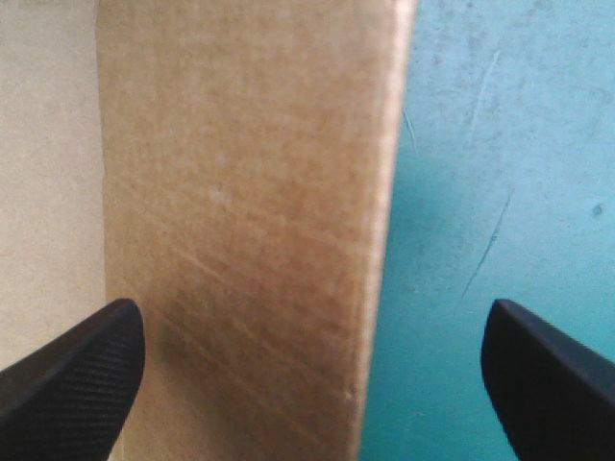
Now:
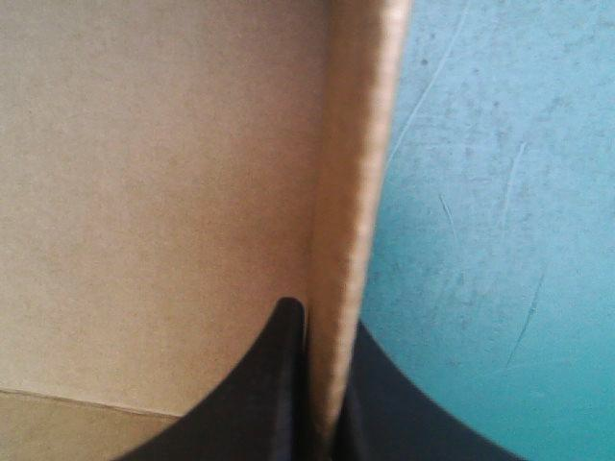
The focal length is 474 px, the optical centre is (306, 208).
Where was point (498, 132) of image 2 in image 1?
[470, 38]
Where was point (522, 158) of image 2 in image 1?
[494, 70]
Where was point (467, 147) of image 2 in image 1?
[435, 54]
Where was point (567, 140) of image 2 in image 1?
[546, 50]
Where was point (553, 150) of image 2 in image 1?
[530, 61]
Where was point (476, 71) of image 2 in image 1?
out of view
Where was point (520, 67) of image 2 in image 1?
out of view
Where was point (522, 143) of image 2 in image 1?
[496, 52]
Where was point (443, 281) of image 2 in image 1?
[402, 203]
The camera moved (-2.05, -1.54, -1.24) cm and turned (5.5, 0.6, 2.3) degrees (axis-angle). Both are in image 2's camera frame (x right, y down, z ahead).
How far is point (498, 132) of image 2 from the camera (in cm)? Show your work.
In image 1: (470, 38)
Lens distortion: small
Without the rotation = (470, 38) rotated by (-5.5, -0.6, -2.3) degrees = (454, 82)
Parallax in y = 82 - 132 = -50 px
Pixels from centre = 82 - 208 = -126 px
Depth = (focal length · move down - pixels from centre · move ahead) / parallax = (474 · (-1.54) - (-126) · (-1.24)) / (-50) = (-729.96 - 156.24) / (-50) = -886.2 / (-50) = 17.7 cm
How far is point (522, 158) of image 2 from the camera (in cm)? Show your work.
In image 1: (494, 70)
Lens distortion: small
Without the rotation = (494, 70) rotated by (-5.5, -0.6, -2.3) degrees = (479, 112)
Parallax in y = 112 - 158 = -46 px
Pixels from centre = 112 - 208 = -96 px
Depth = (focal length · move down - pixels from centre · move ahead) / parallax = (474 · (-1.54) - (-96) · (-1.24)) / (-46) = (-729.96 - 119.04) / (-46) = -849 / (-46) = 18.5 cm
